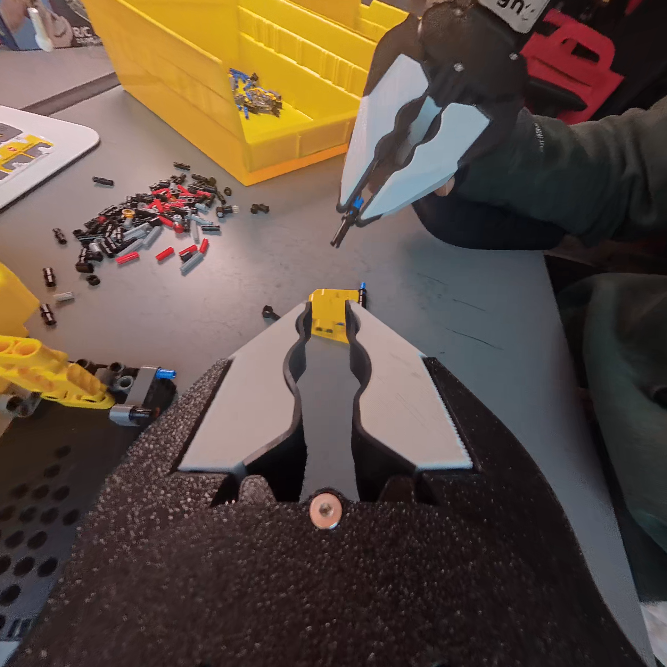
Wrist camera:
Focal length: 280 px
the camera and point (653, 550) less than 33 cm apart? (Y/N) Y
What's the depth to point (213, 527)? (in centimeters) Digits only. 4.9
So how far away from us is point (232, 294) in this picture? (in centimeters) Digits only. 22.3
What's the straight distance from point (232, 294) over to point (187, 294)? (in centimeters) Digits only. 3.3
